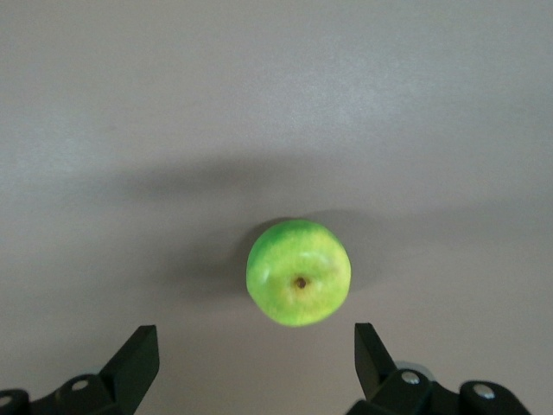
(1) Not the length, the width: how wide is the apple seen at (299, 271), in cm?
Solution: 8 cm
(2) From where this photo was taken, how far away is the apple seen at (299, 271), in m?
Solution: Roughly 0.25 m.
